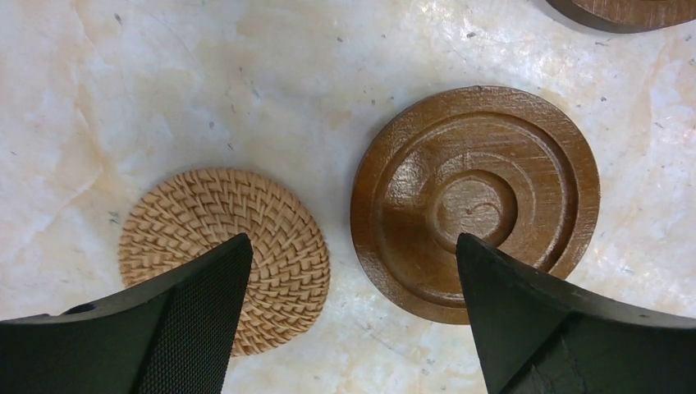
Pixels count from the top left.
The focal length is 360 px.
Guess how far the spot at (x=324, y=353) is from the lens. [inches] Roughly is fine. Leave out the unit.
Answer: 7
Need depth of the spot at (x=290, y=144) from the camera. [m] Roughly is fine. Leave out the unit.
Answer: 0.16
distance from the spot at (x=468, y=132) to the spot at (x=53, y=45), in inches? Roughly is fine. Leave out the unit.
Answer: 7
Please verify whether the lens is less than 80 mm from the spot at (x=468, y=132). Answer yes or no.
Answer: No.
